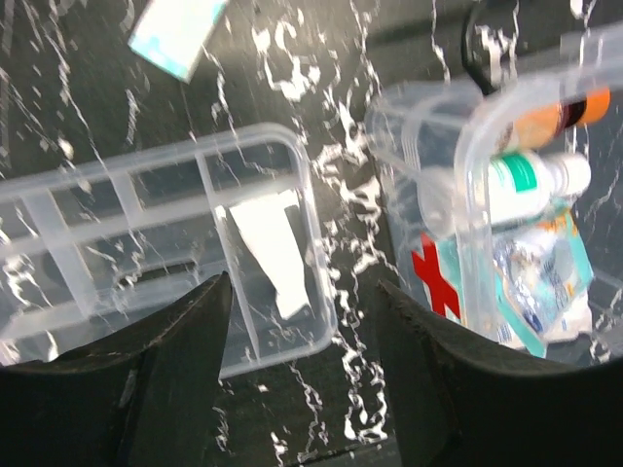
From the lens, the spot at pixel (241, 262) is about 0.26 m away.
The estimated depth of the spot at pixel (219, 43) from the camera is 0.21 m.
The distance between the lens and the spot at pixel (388, 37) is 0.22 m.
The camera is separated from the spot at pixel (252, 450) by 0.33 m.
Of the spot at pixel (245, 128) and the spot at pixel (588, 432), the one nearer the lens is the spot at pixel (588, 432).
The actual distance between the spot at pixel (241, 262) and the spot at pixel (219, 43) is close to 0.13 m.
The range from the camera to the spot at pixel (246, 183) is 0.24 m.
Measured point to point, the spot at pixel (246, 183) and the spot at pixel (388, 37) are 0.12 m apart.
